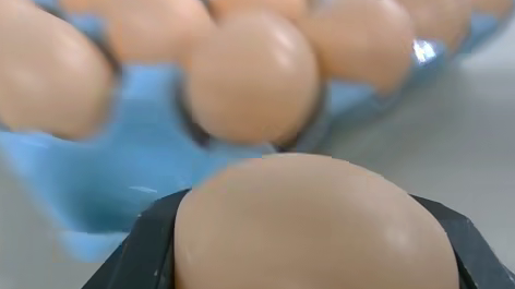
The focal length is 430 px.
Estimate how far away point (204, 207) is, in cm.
7.2
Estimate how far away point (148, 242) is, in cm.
7.1
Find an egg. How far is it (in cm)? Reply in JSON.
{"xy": [316, 276], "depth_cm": 6.1}
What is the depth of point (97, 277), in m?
0.07
